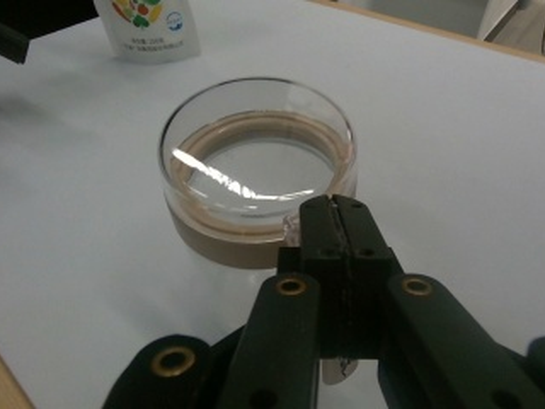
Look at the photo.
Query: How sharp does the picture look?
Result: Somewhat soft and grainy
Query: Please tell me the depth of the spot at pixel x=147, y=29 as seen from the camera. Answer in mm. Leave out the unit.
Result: 390
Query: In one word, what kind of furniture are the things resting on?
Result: Table
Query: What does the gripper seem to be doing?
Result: Grasping or reaching for a clear round container
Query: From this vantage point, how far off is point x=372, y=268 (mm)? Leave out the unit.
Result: 74
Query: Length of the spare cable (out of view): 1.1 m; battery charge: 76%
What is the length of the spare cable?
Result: 1.1 m
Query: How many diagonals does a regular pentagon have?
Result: A regular pentagon has five diagonals.
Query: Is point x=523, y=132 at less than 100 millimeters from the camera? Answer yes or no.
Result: No
